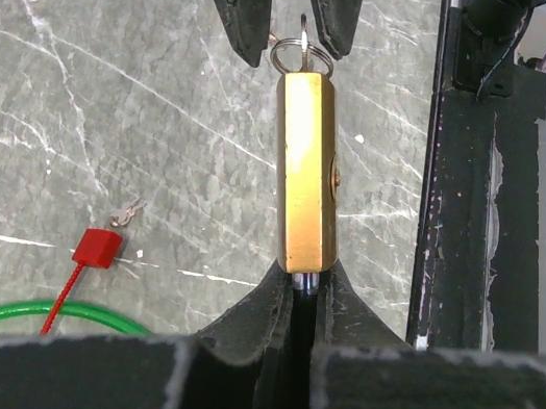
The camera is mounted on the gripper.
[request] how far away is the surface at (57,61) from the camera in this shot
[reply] 50.1cm.
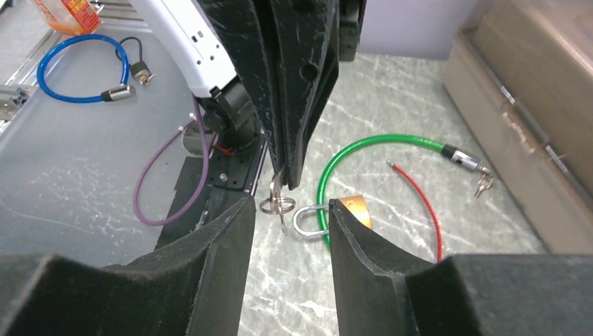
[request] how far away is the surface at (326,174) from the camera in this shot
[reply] 49.9cm.
